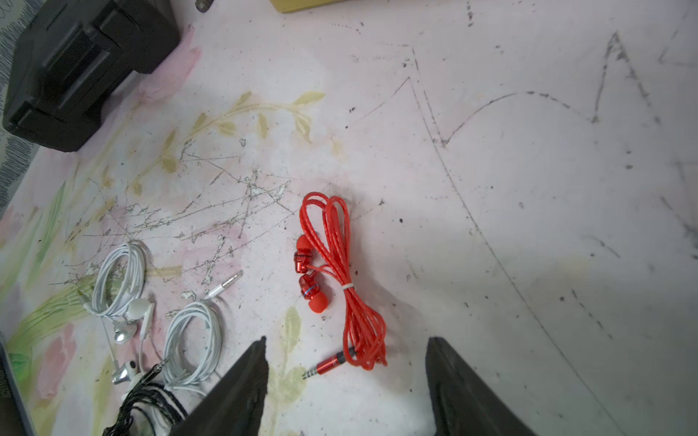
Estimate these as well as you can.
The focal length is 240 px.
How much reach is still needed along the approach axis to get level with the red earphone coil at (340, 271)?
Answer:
1.9 inches
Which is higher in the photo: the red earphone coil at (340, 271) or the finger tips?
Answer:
the red earphone coil at (340, 271)
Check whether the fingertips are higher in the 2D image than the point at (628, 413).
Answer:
yes
